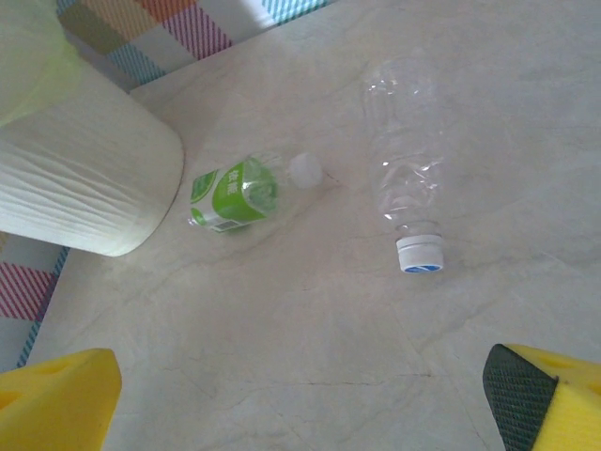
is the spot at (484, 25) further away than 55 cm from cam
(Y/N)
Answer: N
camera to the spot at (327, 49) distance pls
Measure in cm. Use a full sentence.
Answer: From the lens, the spot at (327, 49) is about 44.5 cm away.
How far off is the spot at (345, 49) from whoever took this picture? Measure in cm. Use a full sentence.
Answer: Seen from the camera, the spot at (345, 49) lies at a depth of 42.7 cm.
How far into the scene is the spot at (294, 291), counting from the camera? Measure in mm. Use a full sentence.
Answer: The camera sees the spot at (294, 291) at a depth of 346 mm.
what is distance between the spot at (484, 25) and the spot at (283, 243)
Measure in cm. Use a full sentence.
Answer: The direct distance between the spot at (484, 25) and the spot at (283, 243) works out to 27.5 cm.
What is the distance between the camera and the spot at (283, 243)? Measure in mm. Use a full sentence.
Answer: The spot at (283, 243) appears at a camera distance of 374 mm.
